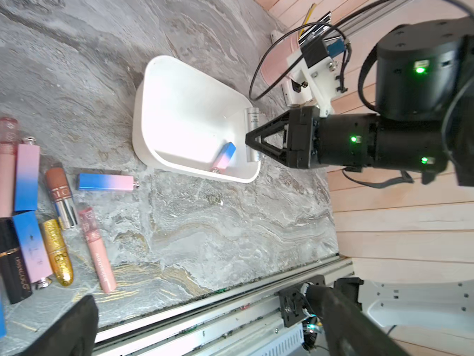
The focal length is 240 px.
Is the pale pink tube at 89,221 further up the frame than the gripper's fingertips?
Yes.
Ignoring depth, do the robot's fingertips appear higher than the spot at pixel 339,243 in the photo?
No.
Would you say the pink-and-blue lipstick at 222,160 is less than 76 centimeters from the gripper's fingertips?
Yes.
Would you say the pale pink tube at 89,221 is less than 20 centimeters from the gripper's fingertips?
No.
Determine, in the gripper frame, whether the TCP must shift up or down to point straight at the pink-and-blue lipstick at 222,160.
Down.
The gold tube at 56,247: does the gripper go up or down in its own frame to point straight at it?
Down.
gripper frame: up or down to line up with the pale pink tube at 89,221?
Down.
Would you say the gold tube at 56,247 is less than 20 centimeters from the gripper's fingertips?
No.
